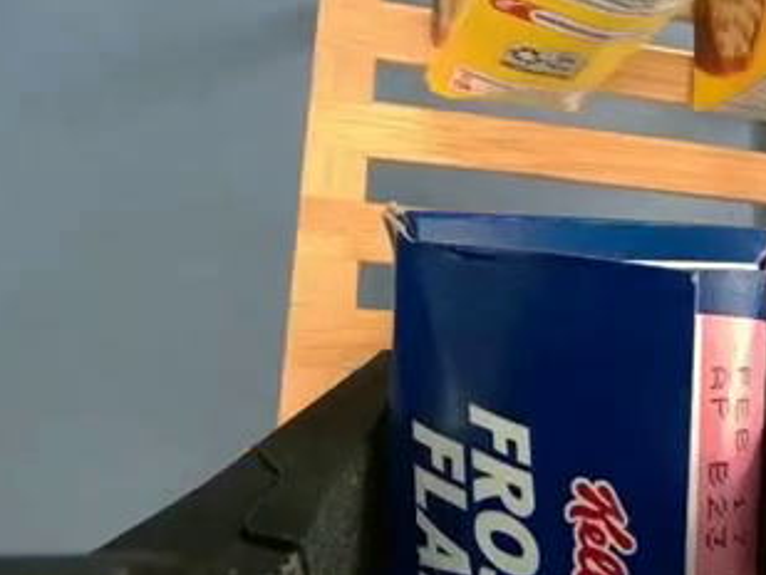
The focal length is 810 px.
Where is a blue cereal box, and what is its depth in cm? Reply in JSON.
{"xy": [581, 323], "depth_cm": 7.4}
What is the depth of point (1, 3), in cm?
35.8
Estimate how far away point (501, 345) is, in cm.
7.6
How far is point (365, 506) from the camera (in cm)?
7.8
